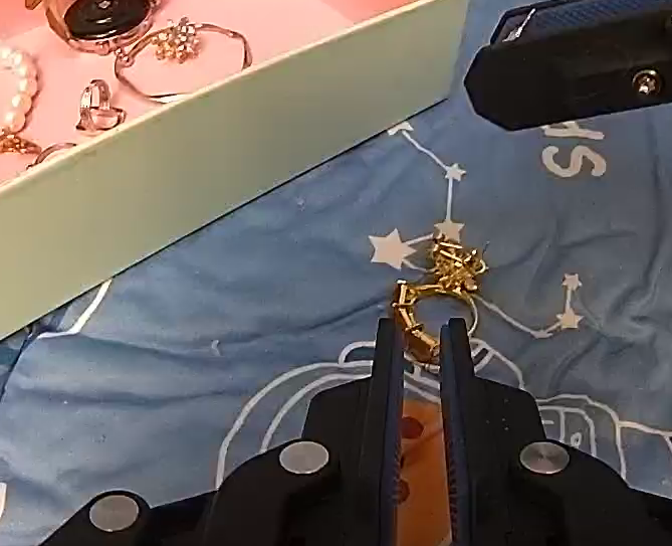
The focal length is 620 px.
- i need the depth for the pale green box at (177, 170)
- 159 millimetres
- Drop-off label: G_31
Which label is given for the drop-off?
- The drop-off label is G_31.
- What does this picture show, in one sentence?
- A black gripper is poised over gold-coloured jewelry on a blue printed cloth, beside an open box holding more jewelry.
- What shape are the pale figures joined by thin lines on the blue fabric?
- Five-pointed stars
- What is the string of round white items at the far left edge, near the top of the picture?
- It is a pearl-style bracelet or necklace.
